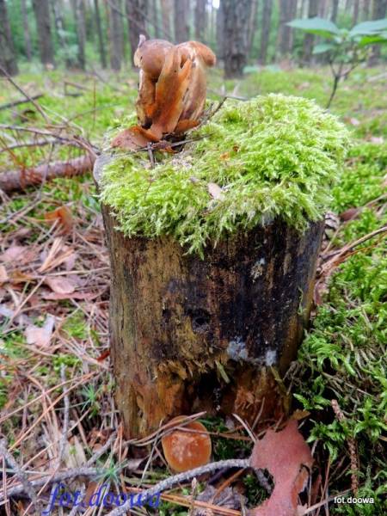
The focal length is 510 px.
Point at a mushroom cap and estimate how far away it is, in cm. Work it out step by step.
Position in the image: (187, 445)
Endpoints: (177, 471), (196, 421)
Span in pixels = √((196 − 177)² + (471 − 421)²) = 53 px
Actual span ≈ 4.0 cm
Depth = focal length × actual span / span in pixels = 510 × 4.0 / 53 = 38.5 cm
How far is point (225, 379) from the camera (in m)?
0.38
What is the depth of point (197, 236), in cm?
31.7
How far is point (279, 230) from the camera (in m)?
0.33
